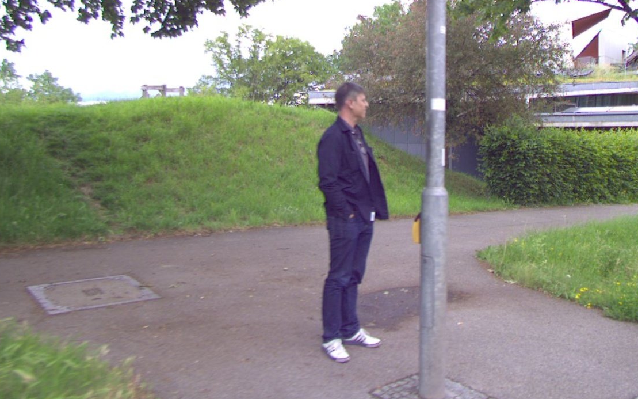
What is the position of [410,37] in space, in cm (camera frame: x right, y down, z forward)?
(228, -389, 1388)

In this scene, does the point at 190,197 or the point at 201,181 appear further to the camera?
the point at 201,181

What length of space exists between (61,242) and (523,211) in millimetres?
8910

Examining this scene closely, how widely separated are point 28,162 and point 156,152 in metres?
2.19

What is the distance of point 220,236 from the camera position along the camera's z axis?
25.7ft

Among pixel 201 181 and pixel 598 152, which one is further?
pixel 598 152

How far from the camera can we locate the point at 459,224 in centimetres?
983

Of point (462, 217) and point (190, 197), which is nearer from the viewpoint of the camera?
point (190, 197)

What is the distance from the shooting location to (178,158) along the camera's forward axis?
10900mm

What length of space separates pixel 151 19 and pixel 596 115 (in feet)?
57.0

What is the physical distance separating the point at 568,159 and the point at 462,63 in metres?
3.89

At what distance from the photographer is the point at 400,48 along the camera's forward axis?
15449 millimetres

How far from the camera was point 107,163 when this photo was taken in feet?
33.2

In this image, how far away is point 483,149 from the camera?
14.0 m

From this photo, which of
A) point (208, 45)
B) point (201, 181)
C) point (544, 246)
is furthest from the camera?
point (208, 45)

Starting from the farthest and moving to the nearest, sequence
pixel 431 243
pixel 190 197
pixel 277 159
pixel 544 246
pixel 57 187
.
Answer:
pixel 277 159
pixel 190 197
pixel 57 187
pixel 431 243
pixel 544 246

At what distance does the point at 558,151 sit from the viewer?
14.1 meters

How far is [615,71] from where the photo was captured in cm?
3123

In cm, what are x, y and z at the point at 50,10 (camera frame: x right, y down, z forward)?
(-463, -316, 999)

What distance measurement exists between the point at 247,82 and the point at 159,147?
45909 mm

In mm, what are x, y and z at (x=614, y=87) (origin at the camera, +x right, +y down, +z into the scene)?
(14841, -5400, 27536)

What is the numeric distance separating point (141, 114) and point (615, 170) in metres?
12.9

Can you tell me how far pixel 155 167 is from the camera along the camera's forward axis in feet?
33.8
